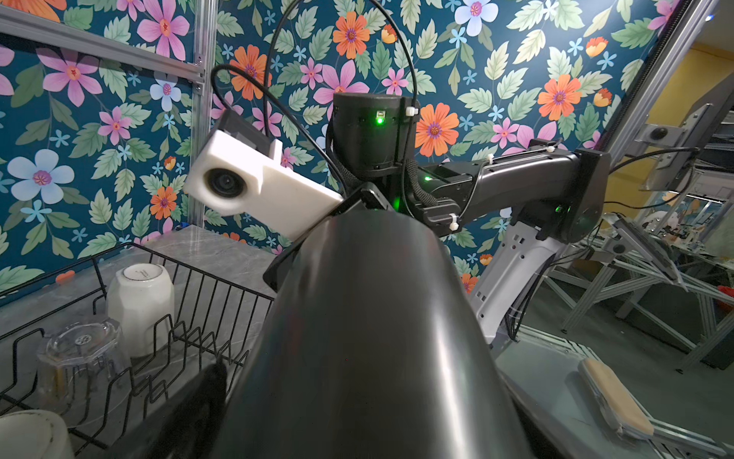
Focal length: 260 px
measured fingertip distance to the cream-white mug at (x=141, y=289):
390 millimeters
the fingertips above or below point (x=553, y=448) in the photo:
above
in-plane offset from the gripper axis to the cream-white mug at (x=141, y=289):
287 millimeters left; 137 millimeters down
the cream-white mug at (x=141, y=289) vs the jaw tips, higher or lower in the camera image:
higher
